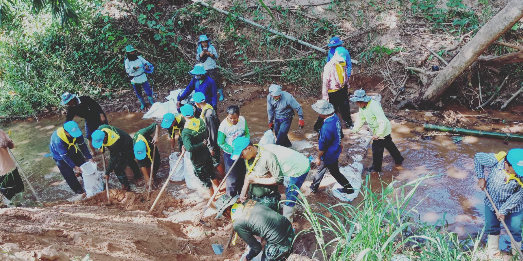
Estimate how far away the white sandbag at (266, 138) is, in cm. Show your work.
Edges: (259, 141), (275, 141)
Real size ≈ 28.1 cm
Size in pixels = 275 - 259 = 16 px
Focal length ≈ 320 px
Distance from the camera = focal length * real size / size in pixels = 320 * 28.1 / 16 = 562.0 cm
